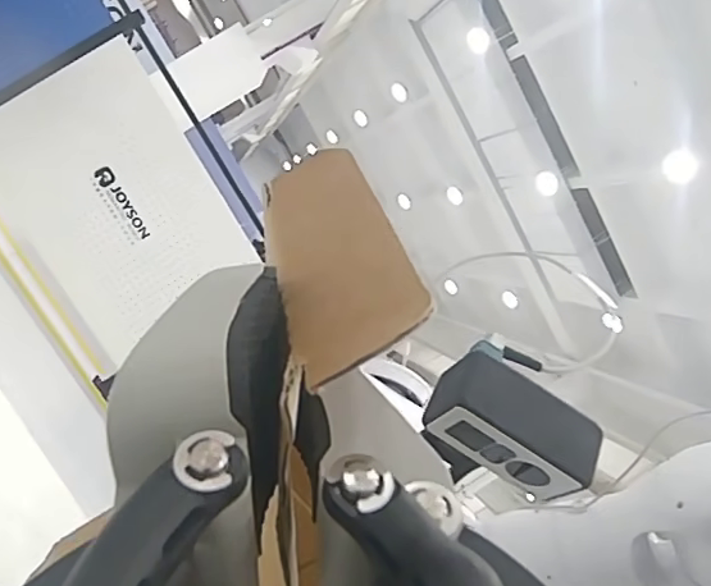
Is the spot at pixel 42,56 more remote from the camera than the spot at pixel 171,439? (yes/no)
yes
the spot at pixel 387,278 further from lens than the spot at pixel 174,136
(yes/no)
no
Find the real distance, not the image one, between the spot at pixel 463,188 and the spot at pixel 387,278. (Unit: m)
Close to 7.29 m.
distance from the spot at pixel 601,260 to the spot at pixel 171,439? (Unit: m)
It's about 6.39 m.
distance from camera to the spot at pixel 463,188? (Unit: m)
I'd estimate 7.21 m.
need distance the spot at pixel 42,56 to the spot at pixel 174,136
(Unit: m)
They're about 0.71 m apart.
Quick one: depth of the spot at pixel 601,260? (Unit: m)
It's about 6.04 m away.
